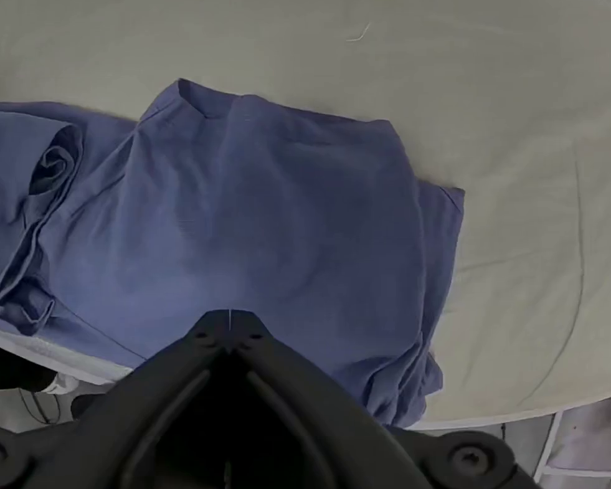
Question: distance camera the surface at (89, 79)
Answer in centimeters.
Answer: 20.4

Question: When you look at this photo, can you tell me which of the two, the surface at (99, 261) or the surface at (284, 23), is positioned farther away from the camera that took it?
Answer: surface at (284, 23)

Question: Find how much deeper the surface at (516, 195) is than the surface at (65, 190) in this image. Answer in centimeters.
Answer: 5.9

